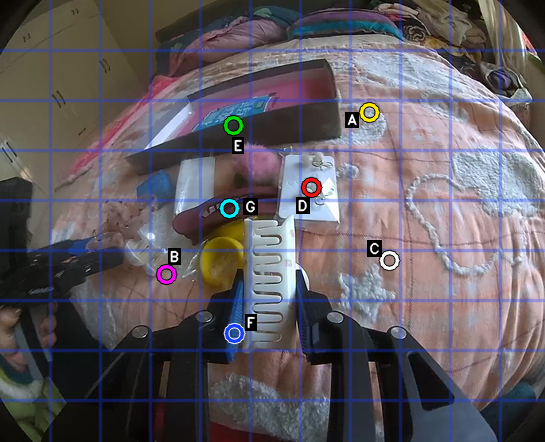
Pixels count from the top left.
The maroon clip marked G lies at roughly 6.1 inches from the camera.
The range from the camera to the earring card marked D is 5.8 inches.
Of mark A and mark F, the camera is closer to mark F.
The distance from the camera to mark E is 7.7 inches.
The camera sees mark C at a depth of 4.5 inches.
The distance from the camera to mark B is 6.4 inches.
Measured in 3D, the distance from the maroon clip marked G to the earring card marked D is 2.4 inches.
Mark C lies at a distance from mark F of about 3.8 inches.
